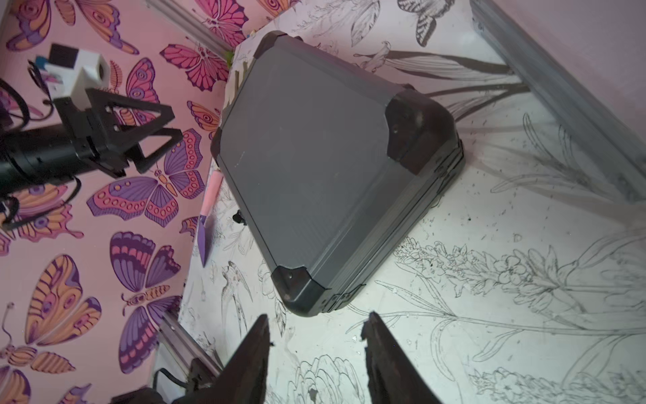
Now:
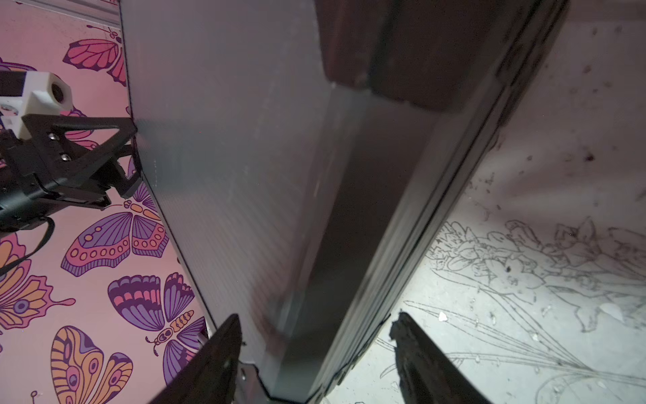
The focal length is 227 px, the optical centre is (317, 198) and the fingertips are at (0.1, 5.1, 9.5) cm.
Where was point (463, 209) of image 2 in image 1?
[417, 232]
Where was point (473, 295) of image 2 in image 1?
[413, 278]
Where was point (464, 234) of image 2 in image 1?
[415, 245]
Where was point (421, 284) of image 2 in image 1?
[387, 270]
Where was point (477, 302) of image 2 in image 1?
[414, 282]
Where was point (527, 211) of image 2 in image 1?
[443, 238]
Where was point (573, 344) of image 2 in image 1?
[451, 304]
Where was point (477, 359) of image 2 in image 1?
[407, 315]
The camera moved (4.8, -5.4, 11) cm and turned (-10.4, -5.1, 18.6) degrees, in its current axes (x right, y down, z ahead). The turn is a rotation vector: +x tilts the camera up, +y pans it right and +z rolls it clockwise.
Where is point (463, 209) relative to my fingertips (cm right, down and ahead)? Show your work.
Same point in image 1: (417, 232)
Lens distortion: small
Without the rotation = (417, 232) rotated by (10.4, 5.1, -18.6) degrees = (441, 153)
Shift in y = 153 - 209 = -56 px
Pixels from centre = 153 - 198 = -45 px
Depth = (focal length × move down - pixels from centre × move ahead) / shift = (227 × (-5.4) - (-45) × 11) / (-56) = (-1225.8 - (-495)) / (-56) = -730.8 / (-56) = 13.0 cm
Right of the camera = (x - centre x) × depth / focal length = (463 - 317) × 13.0 / 227 = 8.4 cm
Down from the camera = (y - centre y) × depth / focal length = (209 - 198) × 13.0 / 227 = 0.6 cm
Offset = (right, down, depth) - fingertips = (8.4, 0.6, 13.0) - (0.1, 5.1, 9.5) = (8.3, -4.5, 3.5) cm
Between the fingers? no
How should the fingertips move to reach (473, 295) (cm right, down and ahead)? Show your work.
Same point in image 1: (413, 278)
Lens distortion: small
Without the rotation = (413, 278) rotated by (10.4, 5.1, -18.6) degrees = (448, 199)
Shift in y = 199 - 295 = -96 px
Pixels from centre = 199 - 198 = 1 px
Depth = (focal length × move down - pixels from centre × move ahead) / shift = (227 × (-5.4) - 1 × 11) / (-96) = (-1225.8 - 11) / (-96) = -1236.8 / (-96) = 12.9 cm
Right of the camera ≈ 8.9 cm
Down from the camera ≈ 5.1 cm
Offset = (right, down, depth) - fingertips = (8.9, 5.1, 12.9) - (0.1, 5.1, 9.5) = (8.8, 0.0, 3.4) cm
Between the fingers? no
